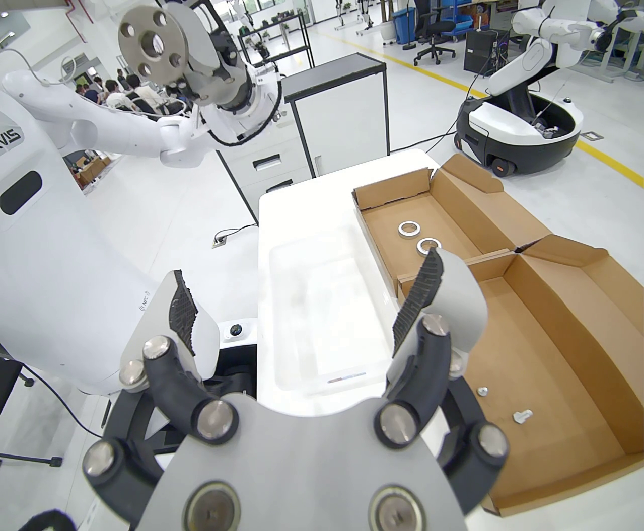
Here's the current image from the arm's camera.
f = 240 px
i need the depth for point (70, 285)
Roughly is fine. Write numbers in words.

Thirty-one centimetres.

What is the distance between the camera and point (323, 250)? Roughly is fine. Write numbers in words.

Sixty-three centimetres.

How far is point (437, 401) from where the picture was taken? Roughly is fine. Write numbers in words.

Seven centimetres.

